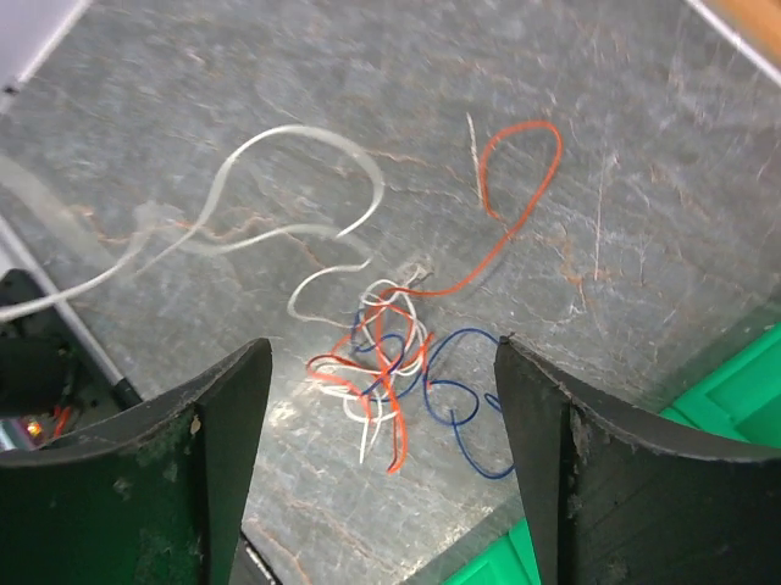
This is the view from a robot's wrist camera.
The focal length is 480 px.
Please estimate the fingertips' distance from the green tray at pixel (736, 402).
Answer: 211 mm.
